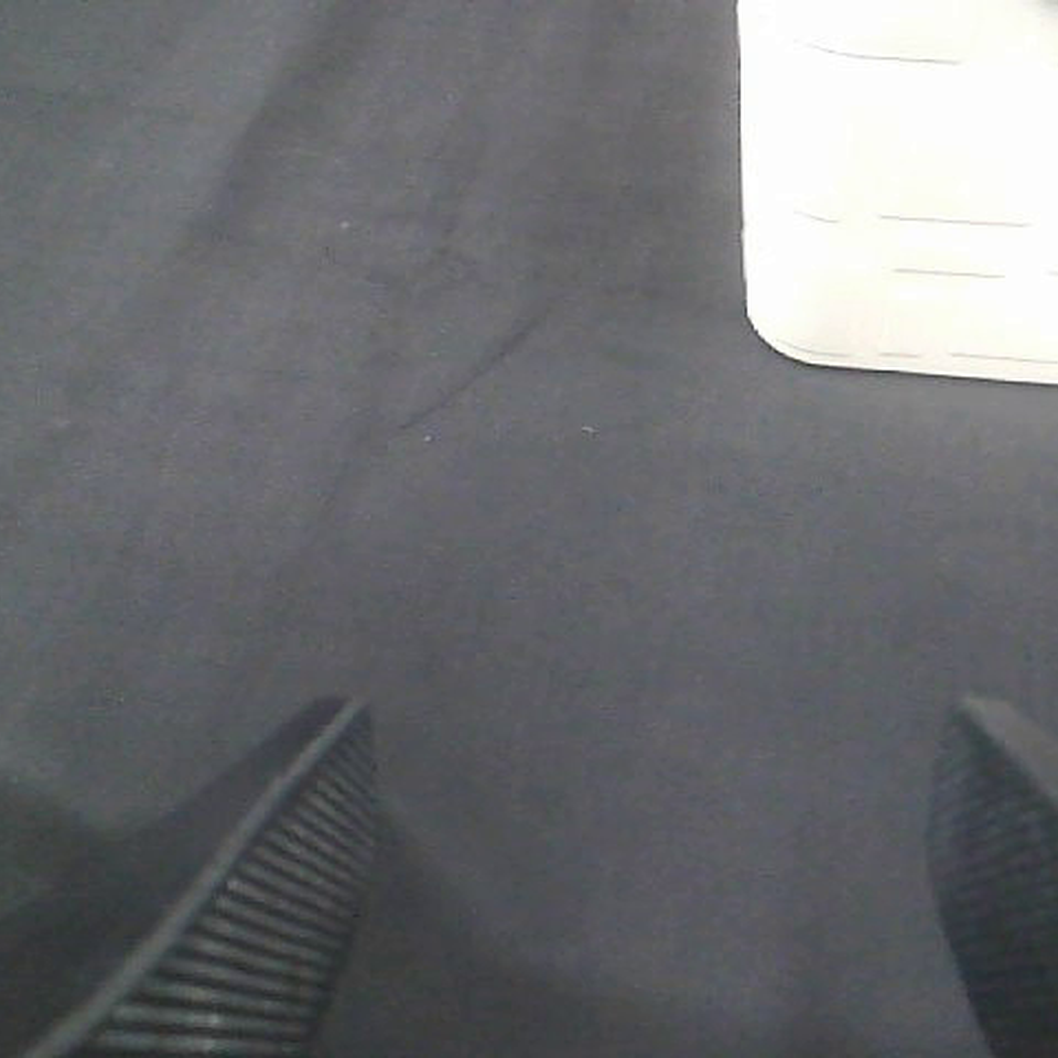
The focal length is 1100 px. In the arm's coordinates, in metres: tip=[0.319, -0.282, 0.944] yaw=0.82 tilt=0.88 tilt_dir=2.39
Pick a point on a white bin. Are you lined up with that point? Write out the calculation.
White bin: at (1030, 199)
Where the gripper would land if lowered vertically: (637, 979)
Offset right in the picture ≈ 0.117 m
Offset up in the picture ≈ 0.205 m
Picture right, in the arm's axes = (cos(yaw), sin(yaw)) = (cos(0.82), sin(0.82)) = (0.682, 0.731)
Picture up, in the arm's axes = (-sin(yaw), cos(yaw)) = (-0.731, 0.682)
Move = offset right · picture right + offset up · picture up = 0.117 · (0.682, 0.731) + 0.205 · (-0.731, 0.682) = (-0.070, 0.225) m
Goal = tip + move = (0.319, -0.282) + (-0.070, 0.225) = (0.249, -0.057) m
Distance to move = √((-0.070)² + 0.225²) = 0.236 m
Lined up (within 0.02 m)? 0.236 ≥ 0.02, so no
